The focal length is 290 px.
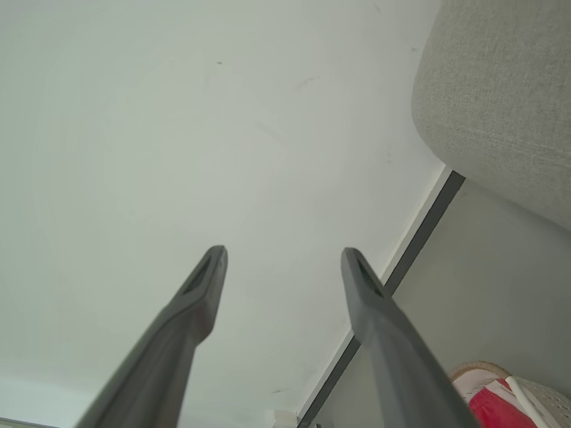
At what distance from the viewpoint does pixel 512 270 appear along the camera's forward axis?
1.681 feet

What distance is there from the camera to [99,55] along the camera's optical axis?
0.532 meters

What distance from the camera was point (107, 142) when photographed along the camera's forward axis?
59.3cm

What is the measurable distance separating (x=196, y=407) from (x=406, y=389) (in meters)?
1.146

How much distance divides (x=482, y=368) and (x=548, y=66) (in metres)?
0.367

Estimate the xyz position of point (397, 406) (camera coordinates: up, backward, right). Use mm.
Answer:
(-42, -58, 24)

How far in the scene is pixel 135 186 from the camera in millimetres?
633

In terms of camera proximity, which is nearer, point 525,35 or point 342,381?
point 525,35

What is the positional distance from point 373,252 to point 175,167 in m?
0.520

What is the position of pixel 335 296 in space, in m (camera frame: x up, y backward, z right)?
(-0.235, -0.799, 0.139)

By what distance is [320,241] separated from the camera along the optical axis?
72.3 cm

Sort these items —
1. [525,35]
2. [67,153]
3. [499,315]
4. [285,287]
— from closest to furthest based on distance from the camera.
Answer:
1. [525,35]
2. [499,315]
3. [67,153]
4. [285,287]

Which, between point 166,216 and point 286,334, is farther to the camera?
point 286,334

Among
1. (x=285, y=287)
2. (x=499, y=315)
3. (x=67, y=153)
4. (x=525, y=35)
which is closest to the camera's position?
(x=525, y=35)

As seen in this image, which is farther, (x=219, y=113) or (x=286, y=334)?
(x=286, y=334)

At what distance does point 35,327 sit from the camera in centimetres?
75.5

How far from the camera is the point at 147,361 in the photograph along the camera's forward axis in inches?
2.42

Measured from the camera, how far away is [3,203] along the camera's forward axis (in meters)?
0.615

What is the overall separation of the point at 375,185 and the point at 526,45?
18.71 inches

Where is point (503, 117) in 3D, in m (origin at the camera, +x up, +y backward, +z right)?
(0.077, -0.228, 0.172)

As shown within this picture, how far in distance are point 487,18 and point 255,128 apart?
42.8cm

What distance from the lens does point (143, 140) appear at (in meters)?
0.598

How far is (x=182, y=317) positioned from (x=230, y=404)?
3.615 feet
